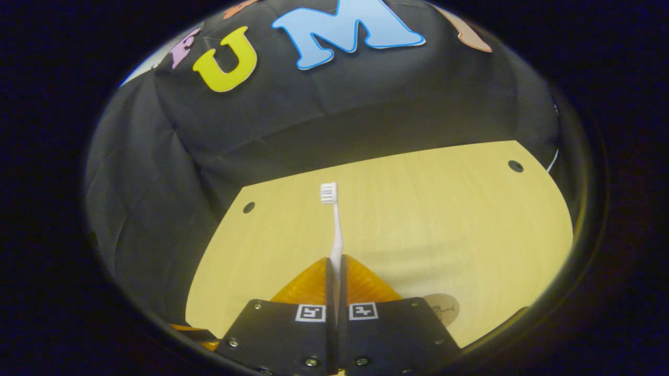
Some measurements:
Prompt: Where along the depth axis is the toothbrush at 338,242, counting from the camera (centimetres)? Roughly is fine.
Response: 15 centimetres.

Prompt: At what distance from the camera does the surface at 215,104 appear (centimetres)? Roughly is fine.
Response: 42 centimetres.

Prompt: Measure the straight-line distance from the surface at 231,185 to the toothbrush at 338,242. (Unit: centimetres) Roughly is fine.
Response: 80 centimetres.

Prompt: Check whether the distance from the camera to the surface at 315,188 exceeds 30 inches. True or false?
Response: False.

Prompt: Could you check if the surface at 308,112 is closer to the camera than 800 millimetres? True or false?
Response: True.

